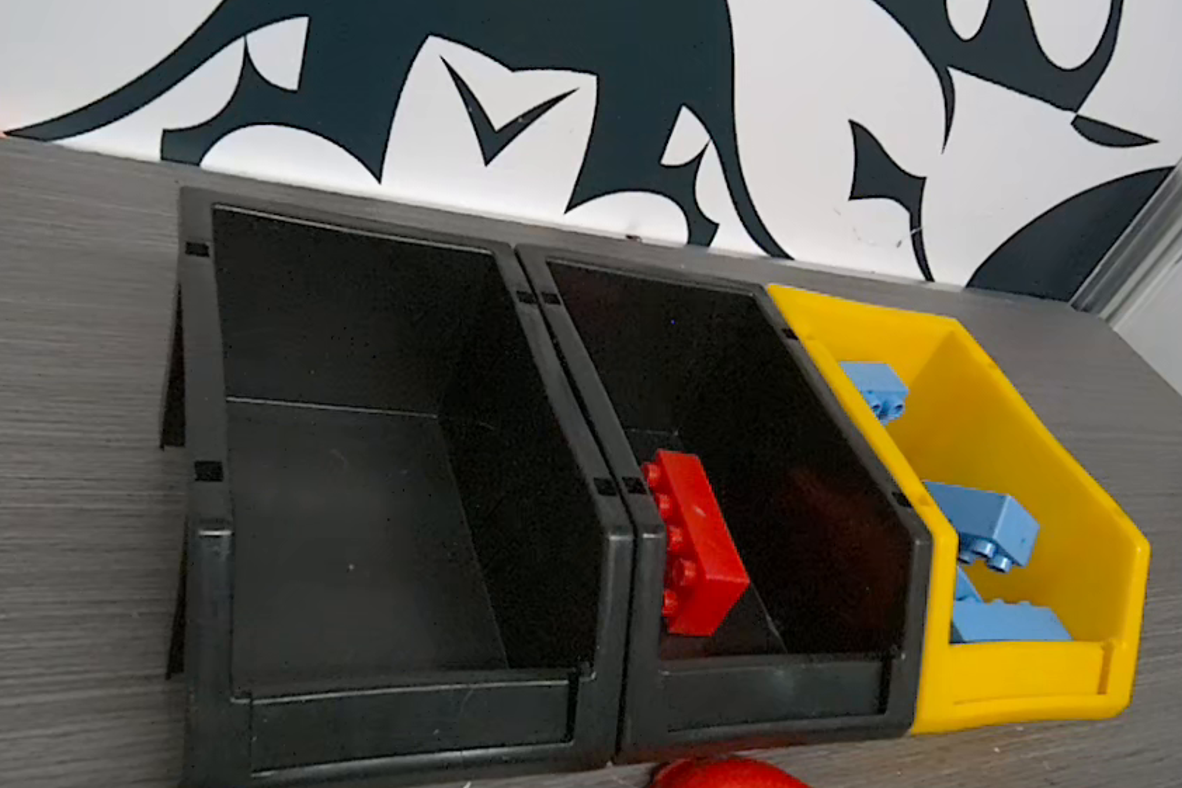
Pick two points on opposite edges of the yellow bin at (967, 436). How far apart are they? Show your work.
Actual size ≈ 19.1 cm
Edges: (925, 313), (1056, 718)
Apparent size = sqrt((1056 - 925)^2 + (718 - 313)^2) = 426 px
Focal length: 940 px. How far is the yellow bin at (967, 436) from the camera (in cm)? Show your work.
Depth = focal length * actual size / apparent size = 940 * 19.1 / 426 = 42.1 cm
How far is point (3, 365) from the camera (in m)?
0.348
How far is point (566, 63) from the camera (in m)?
0.542
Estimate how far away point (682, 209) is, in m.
0.635
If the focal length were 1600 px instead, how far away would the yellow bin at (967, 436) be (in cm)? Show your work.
Depth = focal length * actual size / apparent size = 1600 * 19.1 / 426 = 71.7 cm
